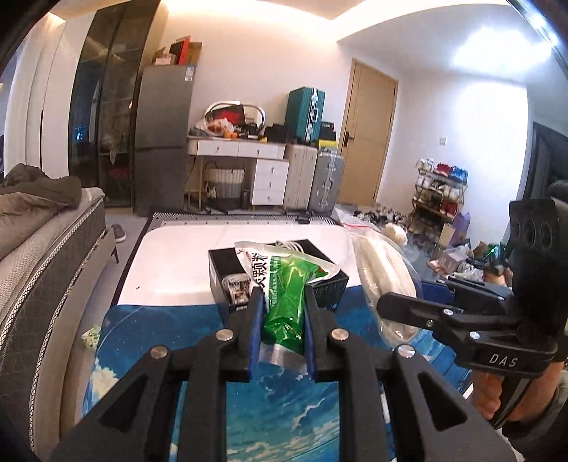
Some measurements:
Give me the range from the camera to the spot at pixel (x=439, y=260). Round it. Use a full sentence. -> The spot at pixel (x=439, y=260) sits 0.8 m from the camera.
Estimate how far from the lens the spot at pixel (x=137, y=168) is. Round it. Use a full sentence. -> The camera sees the spot at pixel (x=137, y=168) at a depth of 1.5 m.
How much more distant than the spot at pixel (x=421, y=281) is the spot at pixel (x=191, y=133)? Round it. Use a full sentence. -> The difference in camera distance, the spot at pixel (x=191, y=133) minus the spot at pixel (x=421, y=281), is 1.6 m.
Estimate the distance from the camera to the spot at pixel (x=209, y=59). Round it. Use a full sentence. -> From the lens, the spot at pixel (x=209, y=59) is about 1.6 m away.
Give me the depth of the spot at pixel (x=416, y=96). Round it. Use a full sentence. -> The distance between the camera and the spot at pixel (x=416, y=96) comes out to 2.2 m.
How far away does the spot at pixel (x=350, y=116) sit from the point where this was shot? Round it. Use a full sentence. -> The spot at pixel (x=350, y=116) sits 2.5 m from the camera.
